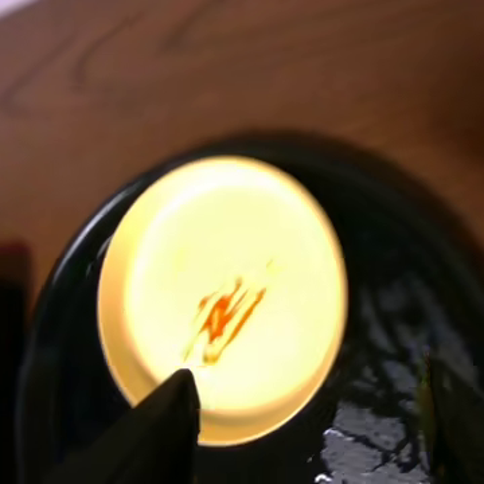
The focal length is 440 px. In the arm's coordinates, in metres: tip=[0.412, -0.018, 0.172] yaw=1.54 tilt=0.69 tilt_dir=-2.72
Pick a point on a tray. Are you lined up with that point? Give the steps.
Tray: at (402, 338)
Spot straight below the gripper: (401, 350)
Error right in the image ≈ 0.002 m
Error up in the image ≈ 0.007 m
Image right, in the arm's axes = (cos(yaw), sin(yaw)) = (cos(1.54), sin(1.54)) = (0.031, 1.000)
Image up, in the arm's axes = (-sin(yaw), cos(yaw)) = (-1.000, 0.031)
Move = error right × image right + error up × image up = 0.002 × (0.031, 1.000) + 0.007 × (-1.000, 0.031) = (-0.007, 0.002) m
Target = tip + move = (0.412, -0.018) + (-0.007, 0.002) = (0.405, -0.016) m
Length of the move = √((-0.007)² + 0.002²) = 0.007 m
Lined up (within 0.02 m)? 0.007 < 0.02, so yes
